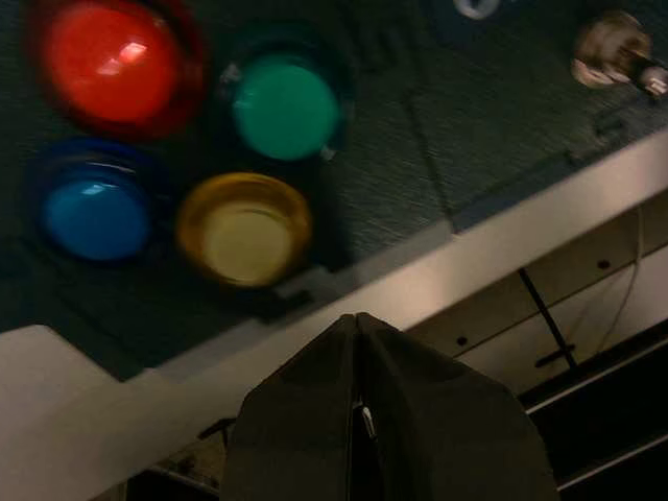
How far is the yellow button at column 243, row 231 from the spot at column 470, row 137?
0.064 meters
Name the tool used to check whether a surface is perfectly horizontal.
A spirit level
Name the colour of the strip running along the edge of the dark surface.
White or light grey
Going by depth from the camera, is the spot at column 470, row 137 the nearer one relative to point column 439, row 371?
no
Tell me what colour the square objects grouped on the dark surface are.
The grouped objects are round rather than square, and they are red, green, blue and yellow.
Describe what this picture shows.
A dark gripper points toward the pale edge of a dark surface holding four round, button-like objects in red, green, blue and yellow, with a metallic object in the upper right corner.
